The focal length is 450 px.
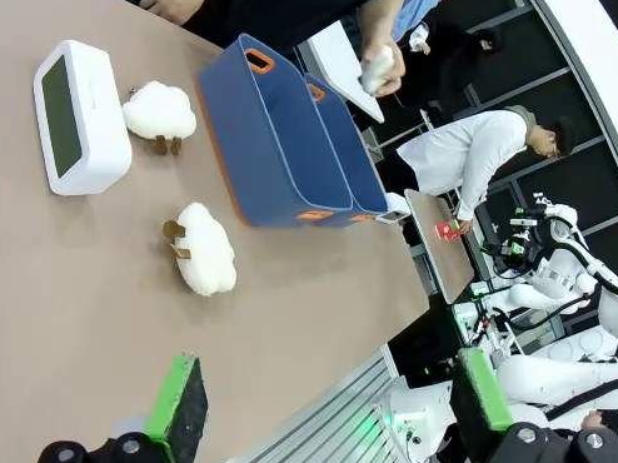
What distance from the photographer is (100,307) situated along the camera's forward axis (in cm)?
37.1

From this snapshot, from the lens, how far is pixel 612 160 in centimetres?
382.2

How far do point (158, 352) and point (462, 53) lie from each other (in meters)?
3.121

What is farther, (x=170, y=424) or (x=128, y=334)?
(x=128, y=334)

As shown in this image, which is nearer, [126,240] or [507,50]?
[126,240]

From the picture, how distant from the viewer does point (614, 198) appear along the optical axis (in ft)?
12.711

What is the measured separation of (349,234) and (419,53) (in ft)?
8.505

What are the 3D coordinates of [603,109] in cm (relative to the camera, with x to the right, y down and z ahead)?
(289.6, -123.2, 371.5)

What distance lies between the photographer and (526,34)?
3.991m

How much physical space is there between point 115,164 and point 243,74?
289 mm

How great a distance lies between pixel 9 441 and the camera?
0.818 feet

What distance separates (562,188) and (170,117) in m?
4.552

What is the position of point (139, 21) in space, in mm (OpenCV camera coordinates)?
(-245, -300, 573)

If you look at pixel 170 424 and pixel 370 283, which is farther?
pixel 370 283

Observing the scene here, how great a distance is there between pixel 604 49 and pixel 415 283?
13.303ft

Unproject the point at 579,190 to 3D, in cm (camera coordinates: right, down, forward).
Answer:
(274.5, -42.9, 403.5)

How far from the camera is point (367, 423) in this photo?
984 mm

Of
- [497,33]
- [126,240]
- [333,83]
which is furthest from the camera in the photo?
[497,33]

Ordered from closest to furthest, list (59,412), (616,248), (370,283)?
(59,412)
(370,283)
(616,248)

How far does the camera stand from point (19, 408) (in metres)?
0.270

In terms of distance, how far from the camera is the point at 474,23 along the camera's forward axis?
13.852 ft

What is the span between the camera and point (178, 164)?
1.765 ft

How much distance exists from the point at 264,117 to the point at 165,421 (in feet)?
1.641
